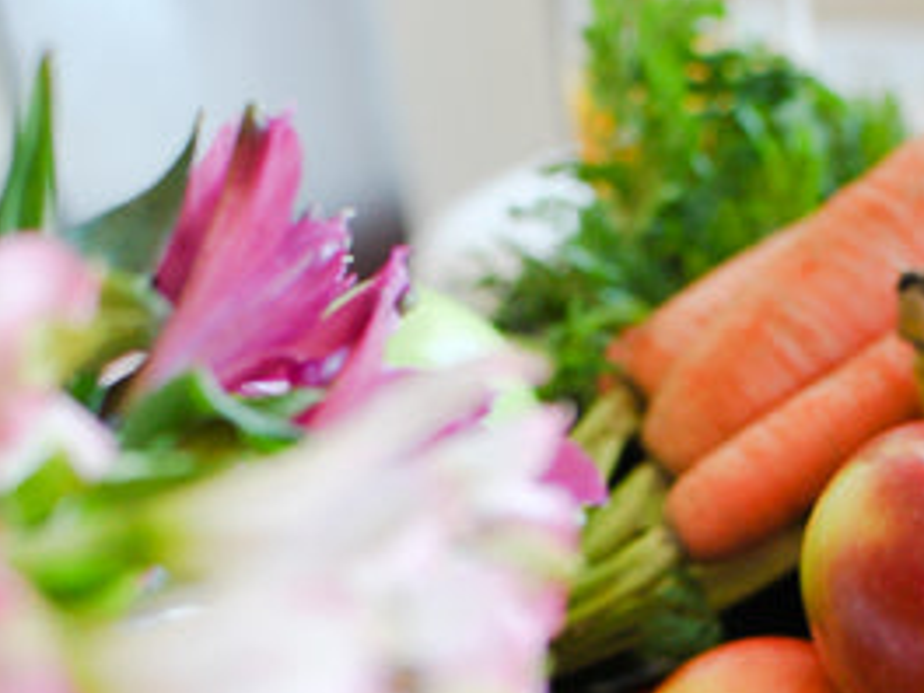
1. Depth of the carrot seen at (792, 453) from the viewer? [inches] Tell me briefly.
Roughly 29.1 in.
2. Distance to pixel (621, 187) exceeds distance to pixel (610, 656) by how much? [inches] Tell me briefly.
About 5.0 in.
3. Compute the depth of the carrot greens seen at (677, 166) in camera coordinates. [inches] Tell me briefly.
About 33.0 in.
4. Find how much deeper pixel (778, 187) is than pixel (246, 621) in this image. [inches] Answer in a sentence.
It's 17.3 in farther away.
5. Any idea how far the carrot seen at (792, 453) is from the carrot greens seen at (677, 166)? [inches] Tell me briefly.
Just about 5.3 in.
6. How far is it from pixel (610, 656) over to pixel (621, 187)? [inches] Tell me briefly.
Around 7.1 in.
